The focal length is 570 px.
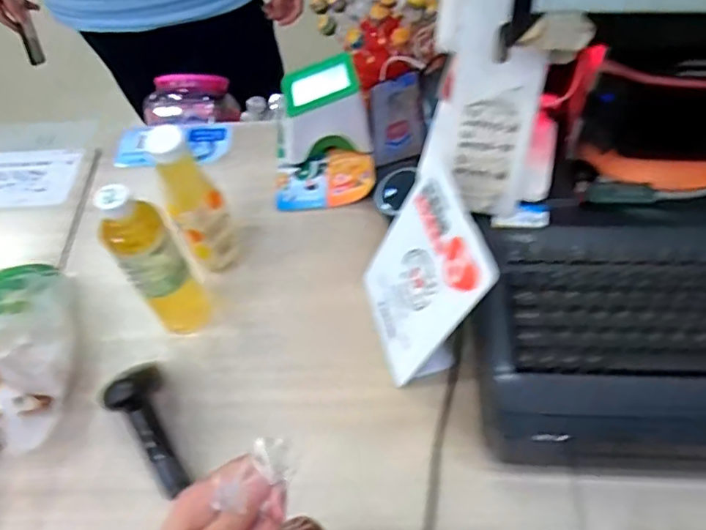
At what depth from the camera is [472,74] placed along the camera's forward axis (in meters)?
0.54

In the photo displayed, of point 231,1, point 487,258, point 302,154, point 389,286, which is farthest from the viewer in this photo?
point 231,1

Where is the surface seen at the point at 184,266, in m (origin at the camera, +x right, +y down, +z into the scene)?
(-0.179, 0.001, 0.607)

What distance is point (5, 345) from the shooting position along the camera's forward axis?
1.983 ft

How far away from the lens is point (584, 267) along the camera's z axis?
1.707ft

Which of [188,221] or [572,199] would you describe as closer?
[572,199]

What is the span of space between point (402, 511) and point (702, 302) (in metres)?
0.33

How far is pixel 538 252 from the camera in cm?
53.2

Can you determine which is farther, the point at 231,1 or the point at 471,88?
the point at 231,1

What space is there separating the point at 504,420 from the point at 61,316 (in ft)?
1.58

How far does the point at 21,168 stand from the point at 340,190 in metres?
0.51

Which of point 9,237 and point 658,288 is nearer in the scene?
point 658,288

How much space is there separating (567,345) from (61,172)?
74.6 cm

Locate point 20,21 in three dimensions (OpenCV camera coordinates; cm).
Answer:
(-67.7, -49.5, 116.2)

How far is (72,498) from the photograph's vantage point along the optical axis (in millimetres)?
599

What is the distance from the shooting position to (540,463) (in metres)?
0.54

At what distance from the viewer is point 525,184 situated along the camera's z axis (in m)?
0.57

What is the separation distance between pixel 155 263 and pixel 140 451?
21.1 centimetres

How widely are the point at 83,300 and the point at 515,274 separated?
0.51 m

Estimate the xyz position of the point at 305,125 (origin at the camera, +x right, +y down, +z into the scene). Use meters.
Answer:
(-0.066, -0.191, 0.782)

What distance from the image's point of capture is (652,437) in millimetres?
504

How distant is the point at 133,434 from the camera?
0.61 metres

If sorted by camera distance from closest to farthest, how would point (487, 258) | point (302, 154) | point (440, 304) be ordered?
point (487, 258)
point (440, 304)
point (302, 154)
